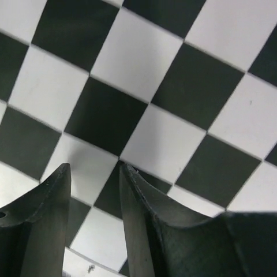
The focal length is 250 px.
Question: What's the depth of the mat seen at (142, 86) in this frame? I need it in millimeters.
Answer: 139

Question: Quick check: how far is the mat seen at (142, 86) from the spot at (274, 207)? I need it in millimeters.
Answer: 110

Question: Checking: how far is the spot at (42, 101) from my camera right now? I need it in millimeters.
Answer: 137

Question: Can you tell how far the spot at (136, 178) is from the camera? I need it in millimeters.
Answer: 115

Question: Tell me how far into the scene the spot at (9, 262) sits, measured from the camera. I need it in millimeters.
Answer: 53

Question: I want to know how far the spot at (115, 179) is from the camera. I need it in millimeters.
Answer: 153

